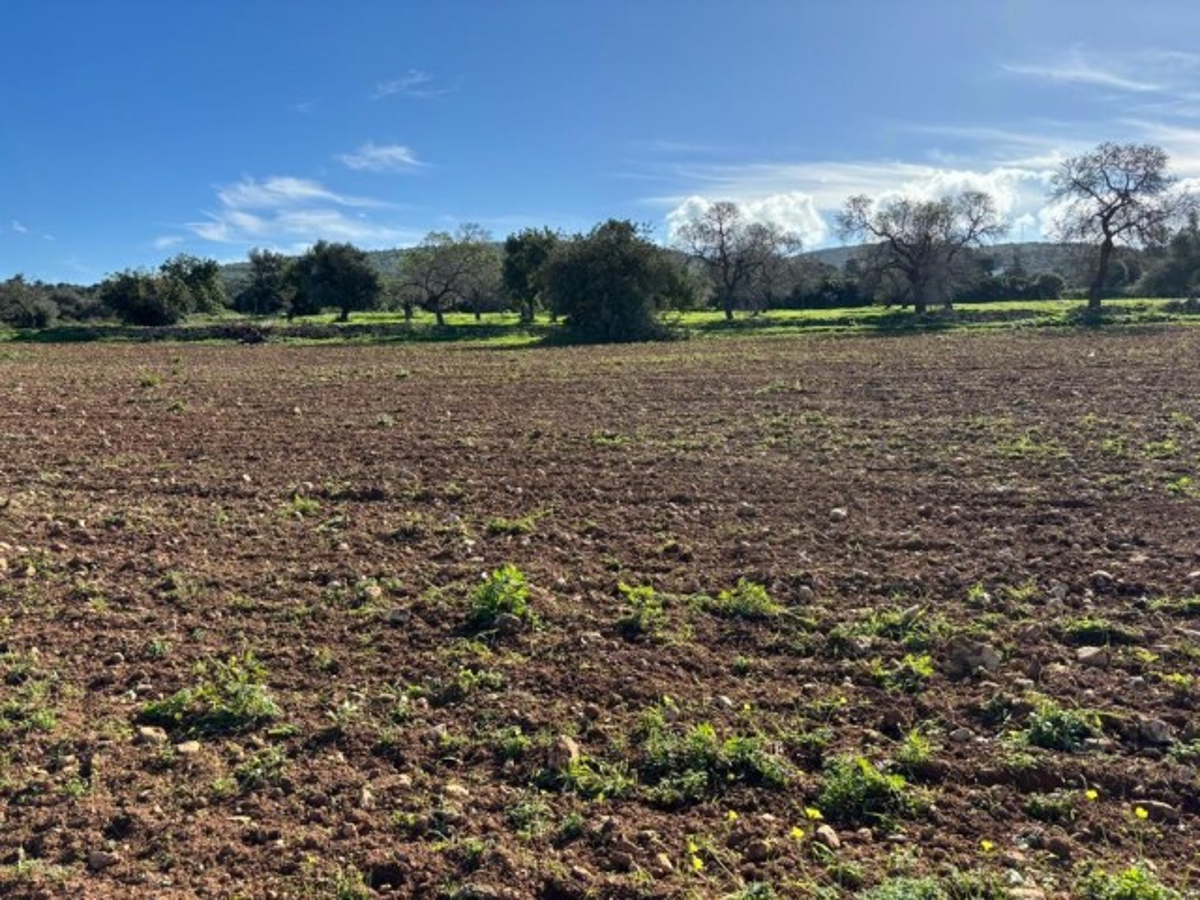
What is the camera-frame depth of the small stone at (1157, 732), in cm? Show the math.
Edge pixels: (1139, 732), (1174, 732)
Real span across the view ≈ 19.5 cm
Apparent span = 1174 − 1139 = 35 px
Focal length ≈ 880 px
Distance from the camera = focal length × real span ÷ apparent span = 880 × 19.5 ÷ 35 = 490.3 cm
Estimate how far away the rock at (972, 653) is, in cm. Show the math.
Edge pixels: (943, 656), (1001, 656)
Real span across the view ≈ 37.5 cm
Apparent span = 1001 − 943 = 58 px
Distance from the camera = focal length × real span ÷ apparent span = 880 × 37.5 ÷ 58 = 569.0 cm
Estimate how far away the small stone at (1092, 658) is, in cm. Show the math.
Edge pixels: (1075, 656), (1110, 657)
Real span across the view ≈ 22.9 cm
Apparent span = √((1110 − 1075)² + (657 − 656)²) = 35 px
Distance from the camera = focal length × real span ÷ apparent span = 880 × 22.9 ÷ 35 = 575.8 cm
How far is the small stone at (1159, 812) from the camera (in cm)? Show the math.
Edge pixels: (1133, 807), (1177, 810)
Real span across the view ≈ 21.2 cm
Apparent span = √((1177 − 1133)² + (810 − 807)²) = 44 px
Distance from the camera = focal length × real span ÷ apparent span = 880 × 21.2 ÷ 44 = 424.0 cm
